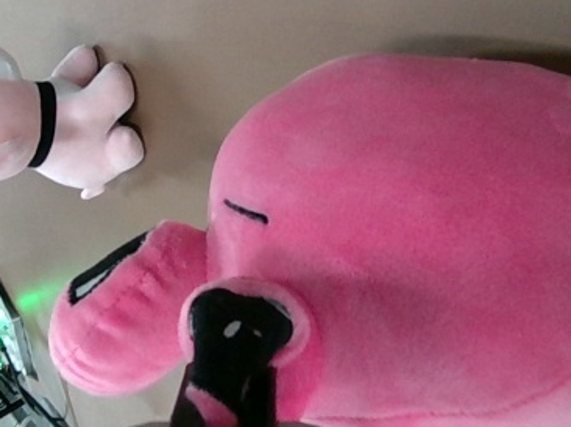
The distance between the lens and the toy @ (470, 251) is 173 millimeters.
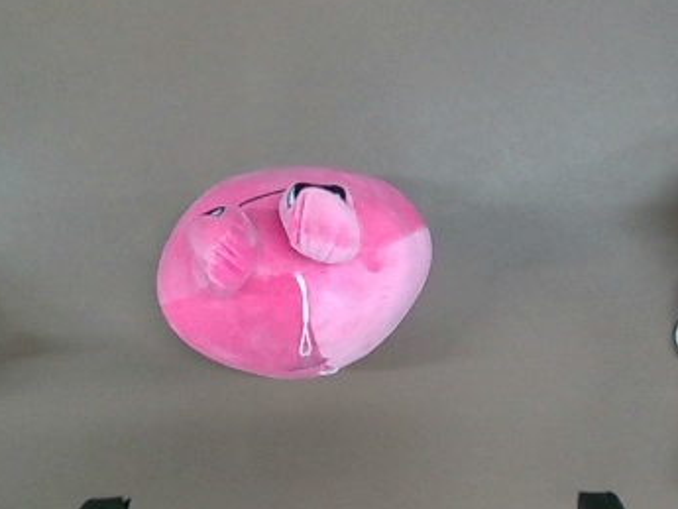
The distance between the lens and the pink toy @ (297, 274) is 464 millimeters.
